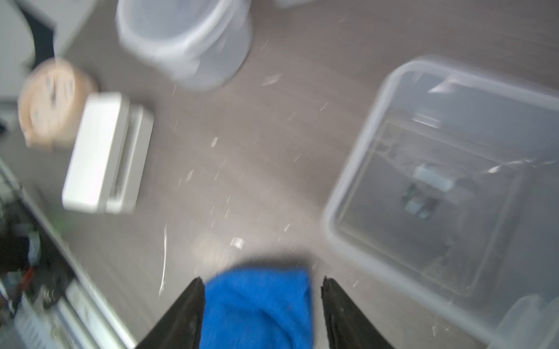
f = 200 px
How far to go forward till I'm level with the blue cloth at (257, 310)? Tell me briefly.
The blue cloth: 0.059 m.
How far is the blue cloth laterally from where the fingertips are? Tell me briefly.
0.015 m left or so.
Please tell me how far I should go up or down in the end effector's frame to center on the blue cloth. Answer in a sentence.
I'd say 0.116 m down.
